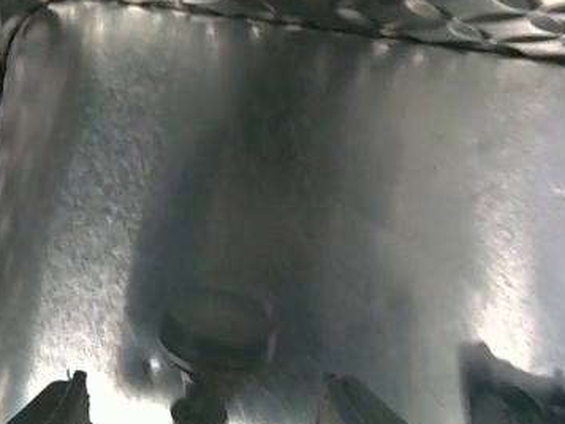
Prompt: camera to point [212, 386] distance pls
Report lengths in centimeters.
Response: 11.0

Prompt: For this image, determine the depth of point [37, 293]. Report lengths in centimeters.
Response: 11.4

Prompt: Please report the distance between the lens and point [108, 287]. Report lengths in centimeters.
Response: 11.5

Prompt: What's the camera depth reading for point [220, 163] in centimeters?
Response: 11.4

